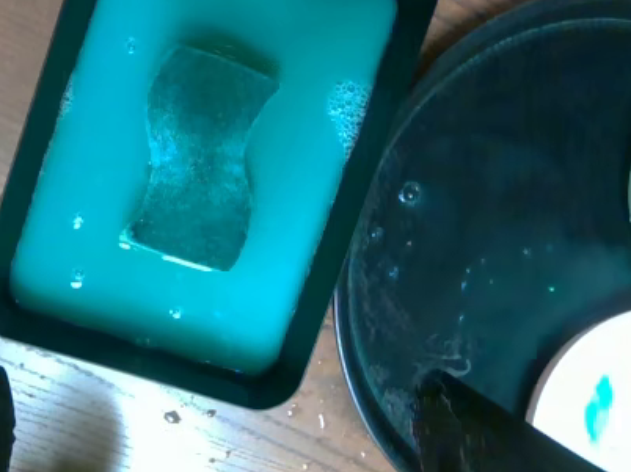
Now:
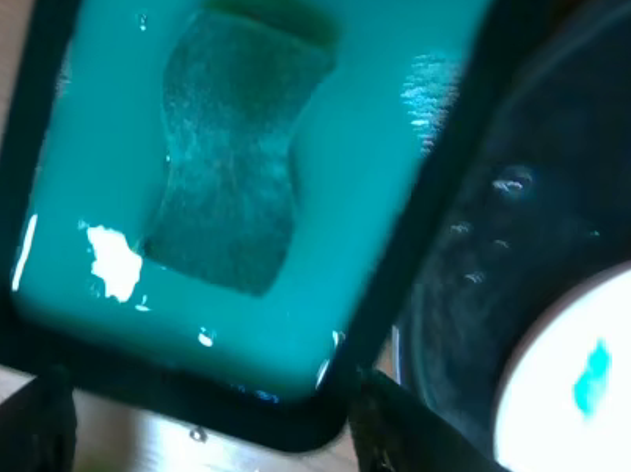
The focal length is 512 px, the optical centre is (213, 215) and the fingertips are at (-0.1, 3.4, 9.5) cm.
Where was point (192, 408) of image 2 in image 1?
[170, 375]
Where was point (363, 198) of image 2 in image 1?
[303, 194]
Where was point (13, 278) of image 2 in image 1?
[15, 267]
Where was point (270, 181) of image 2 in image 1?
[232, 176]
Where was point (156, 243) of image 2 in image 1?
[141, 226]
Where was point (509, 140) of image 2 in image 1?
[399, 164]
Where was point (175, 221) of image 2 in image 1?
[156, 208]
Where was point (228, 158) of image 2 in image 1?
[200, 156]
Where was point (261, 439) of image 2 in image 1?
[230, 399]
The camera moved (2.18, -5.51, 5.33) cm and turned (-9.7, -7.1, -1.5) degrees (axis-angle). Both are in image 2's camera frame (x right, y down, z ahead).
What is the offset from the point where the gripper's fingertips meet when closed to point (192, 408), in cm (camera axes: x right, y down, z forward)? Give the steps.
Same point in image 1: (170, 375)
Lens distortion: small
With the camera's turn undone = (170, 375) rotated by (9.7, 7.1, 1.5) degrees = (231, 283)
Disparity in y = 283 - 408 = -125 px
Pixels from centre = 283 - 215 = 68 px
Depth = (focal length × move down - pixels from centre × move ahead) / disparity = (512 × (-5.51) - 68 × 5.33) / (-125) = (-2821.12 - 362.44) / (-125) = -3183.56 / (-125) = 25.5 cm
Right of the camera = (x - centre x) × depth / focal length = (192 - 213) × 25.5 / 512 = -1.0 cm
Down from the camera = (y - centre y) × depth / focal length = (408 - 215) × 25.5 / 512 = 9.6 cm
From the fingertips = (right, down, depth) - fingertips = (-1.0, 9.6, 25.5) - (-0.1, 3.4, 9.5) = (-0.9, 6.2, 16.0) cm
If I closed now, would that point be between the fingertips? no
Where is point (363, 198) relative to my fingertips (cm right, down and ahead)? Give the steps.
Same point in image 1: (303, 194)
Lens distortion: small
With the camera's turn undone = (303, 194) rotated by (9.7, 7.1, 1.5) degrees = (375, 107)
Disparity in y = 107 - 198 = -91 px
Pixels from centre = 107 - 215 = -108 px
Depth = (focal length × move down - pixels from centre × move ahead) / disparity = (512 × (-5.51) - (-108) × 5.33) / (-91) = (-2821.12 - (-575.64)) / (-91) = -2245.48 / (-91) = 24.7 cm
Right of the camera = (x - centre x) × depth / focal length = (363 - 213) × 24.7 / 512 = 7.2 cm
Down from the camera = (y - centre y) × depth / focal length = (198 - 215) × 24.7 / 512 = -0.8 cm
From the fingertips = (right, down, depth) - fingertips = (7.2, -0.8, 24.7) - (-0.1, 3.4, 9.5) = (7.3, -4.2, 15.2) cm
If I closed now, would that point be between the fingertips? no
